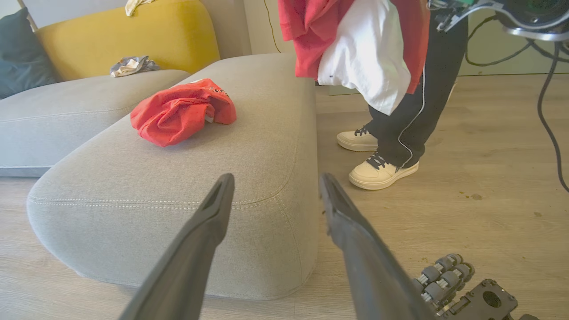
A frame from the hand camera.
[request] Checking: how far is the surface at [226, 301] from my camera right now (mm)? Just the number.
[reply] 514
[request] What's the distance to the surface at [156, 166] from the camera position (mm)? Just the number.
[reply] 366
[request] Length of the straight line joining the surface at [138, 268] and the surface at [393, 171] (mm)? Just the number.
[reply] 781
[request] need distance the surface at [156, 166] to the surface at [226, 301]
Use mm. Just the number.
[reply] 371
[request] Tell me the distance from the viewpoint to the surface at [393, 171]. Use mm. Just the number.
[reply] 779
[request] What is the depth value of the surface at [138, 268] (mm)? Just the number.
[reply] 394
[request] Estimate how far from the lens the surface at [78, 13] is. Use mm. Just the number.
[reply] 1232
[request] Tell me which of the surface at [481, 126] and the surface at [412, 198] sits nearer to the lens.
[reply] surface at [412, 198]
